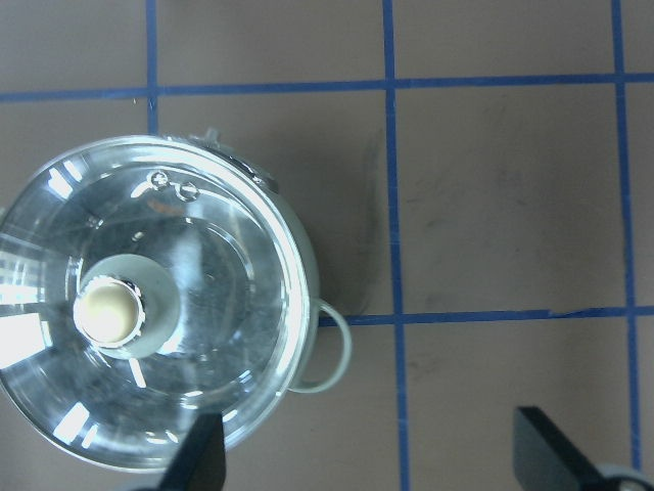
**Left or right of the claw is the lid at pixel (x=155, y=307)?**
left

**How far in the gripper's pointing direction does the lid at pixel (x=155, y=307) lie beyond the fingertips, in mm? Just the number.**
146

